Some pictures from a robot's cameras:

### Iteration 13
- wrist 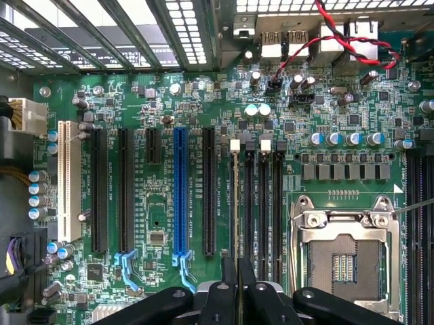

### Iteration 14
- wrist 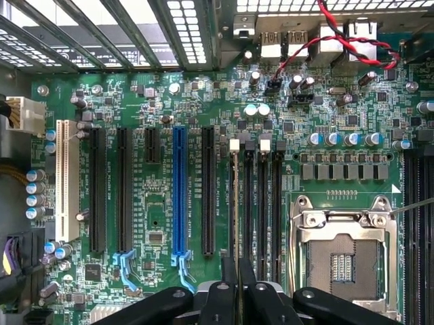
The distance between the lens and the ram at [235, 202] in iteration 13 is 18.8 cm.
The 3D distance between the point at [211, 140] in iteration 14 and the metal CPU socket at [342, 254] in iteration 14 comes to 12.5 cm.
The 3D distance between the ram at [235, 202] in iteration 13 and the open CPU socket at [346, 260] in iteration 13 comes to 9.1 cm.
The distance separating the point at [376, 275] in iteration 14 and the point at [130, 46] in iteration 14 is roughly 24.7 cm.
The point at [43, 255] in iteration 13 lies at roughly 19.7 cm from the camera.
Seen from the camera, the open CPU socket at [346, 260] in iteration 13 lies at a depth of 19.0 cm.
